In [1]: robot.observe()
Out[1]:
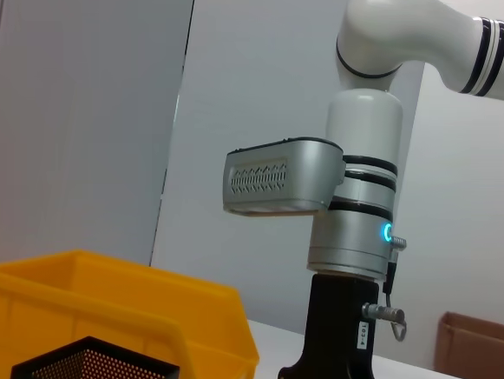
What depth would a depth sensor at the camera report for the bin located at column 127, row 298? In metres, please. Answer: From the viewpoint of this photo, the bin located at column 127, row 298 is 0.536 metres away.
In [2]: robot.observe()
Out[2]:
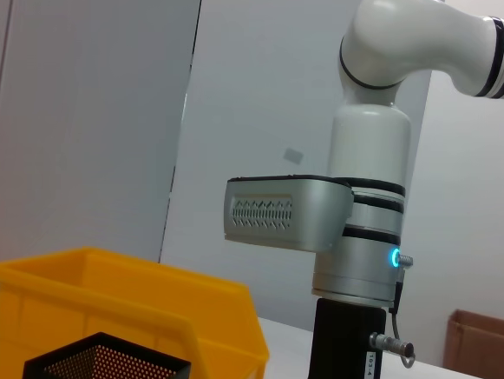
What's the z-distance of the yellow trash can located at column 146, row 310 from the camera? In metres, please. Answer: The distance from the camera to the yellow trash can located at column 146, row 310 is 0.395 metres.
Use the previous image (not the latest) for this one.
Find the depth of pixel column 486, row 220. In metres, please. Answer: Pixel column 486, row 220 is at a depth of 2.558 metres.
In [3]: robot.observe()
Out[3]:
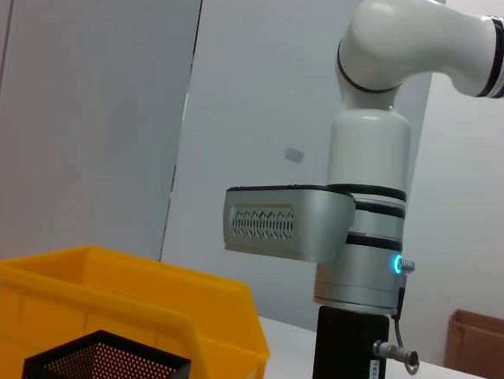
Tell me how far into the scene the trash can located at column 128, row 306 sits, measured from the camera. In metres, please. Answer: Relative to the camera, the trash can located at column 128, row 306 sits at a depth of 0.400 metres.
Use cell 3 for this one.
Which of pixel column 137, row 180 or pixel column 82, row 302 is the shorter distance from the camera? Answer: Looking at pixel column 137, row 180 and pixel column 82, row 302, what sits nearer the lens is pixel column 82, row 302.
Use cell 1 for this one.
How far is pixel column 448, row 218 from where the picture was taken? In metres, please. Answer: Pixel column 448, row 218 sits 2.576 metres from the camera.
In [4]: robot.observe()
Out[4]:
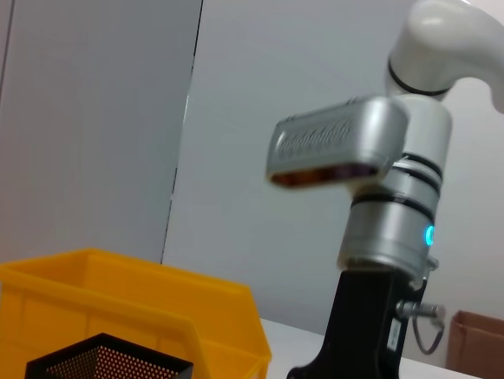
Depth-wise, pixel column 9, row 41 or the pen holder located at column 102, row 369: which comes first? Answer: Looking at pixel column 9, row 41 and the pen holder located at column 102, row 369, the camera sits closer to the pen holder located at column 102, row 369.
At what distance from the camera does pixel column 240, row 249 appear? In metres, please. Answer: Measured from the camera, pixel column 240, row 249 is 0.909 metres away.
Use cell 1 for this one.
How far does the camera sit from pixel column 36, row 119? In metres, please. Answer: The distance between the lens and pixel column 36, row 119 is 0.583 metres.
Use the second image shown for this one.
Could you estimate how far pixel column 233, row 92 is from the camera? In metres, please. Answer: Seen from the camera, pixel column 233, row 92 lies at a depth of 0.904 metres.
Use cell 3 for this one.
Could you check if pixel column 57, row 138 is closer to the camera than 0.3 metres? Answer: no
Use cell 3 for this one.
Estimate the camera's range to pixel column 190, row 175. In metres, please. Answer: The image puts pixel column 190, row 175 at a depth of 0.914 metres.
